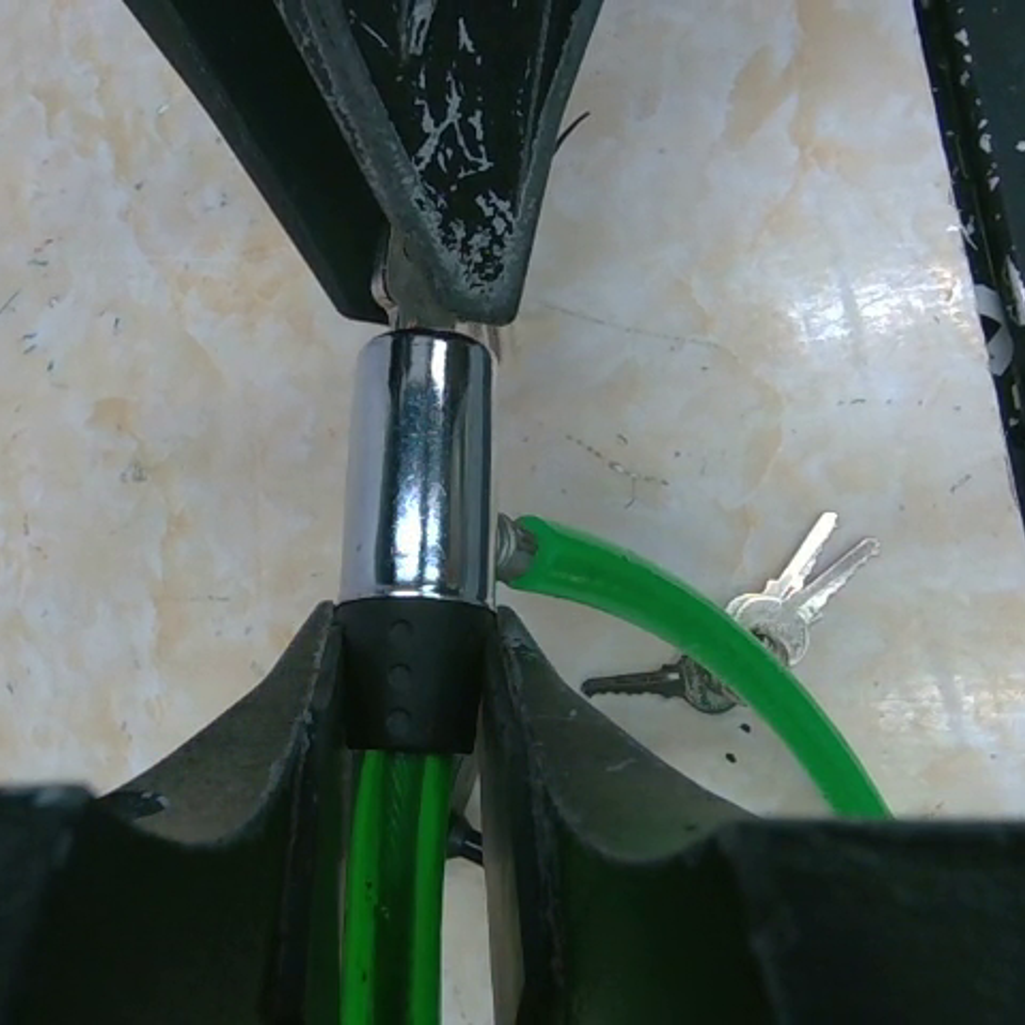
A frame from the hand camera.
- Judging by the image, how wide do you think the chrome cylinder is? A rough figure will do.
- about 19 millimetres
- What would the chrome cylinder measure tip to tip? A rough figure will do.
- about 37 millimetres
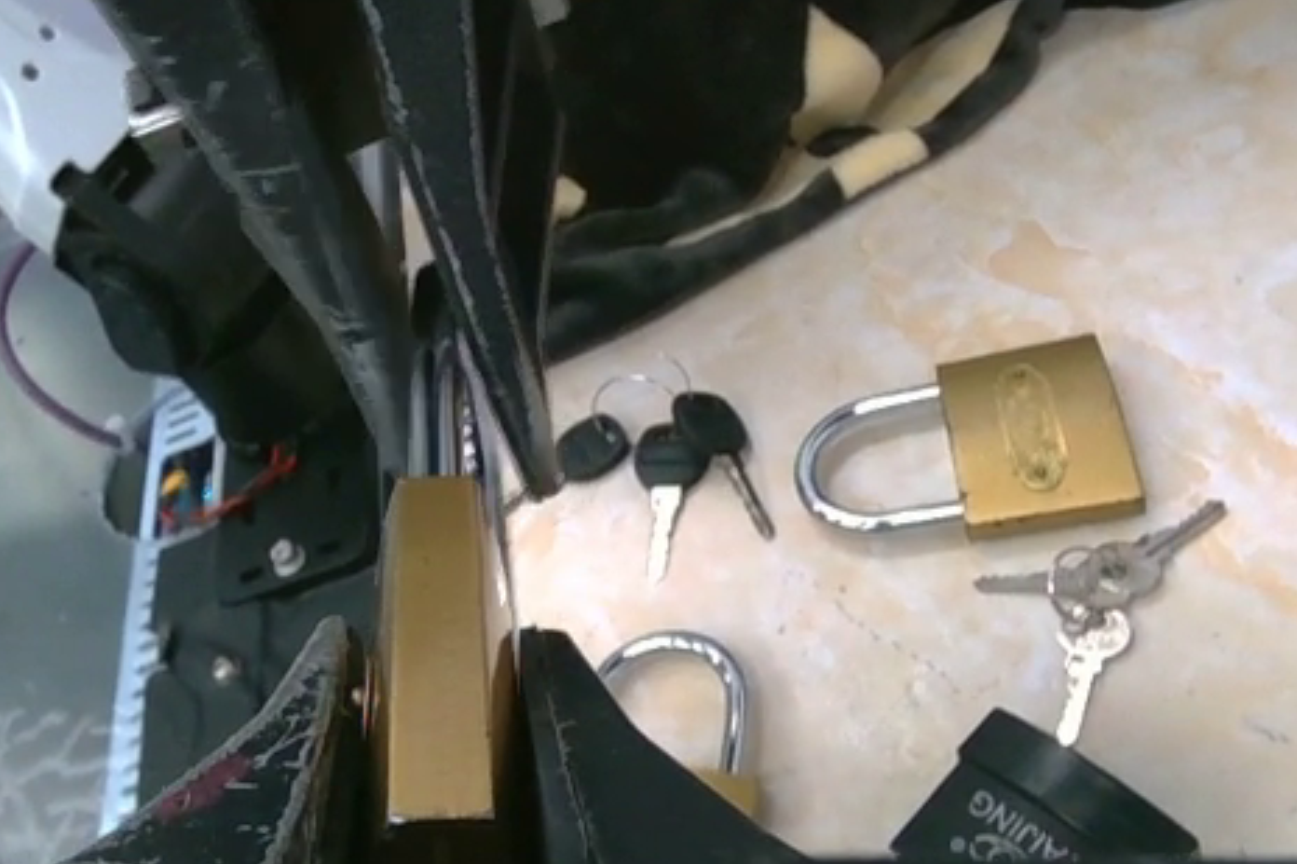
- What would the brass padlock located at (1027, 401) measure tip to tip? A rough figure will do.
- about 99 millimetres
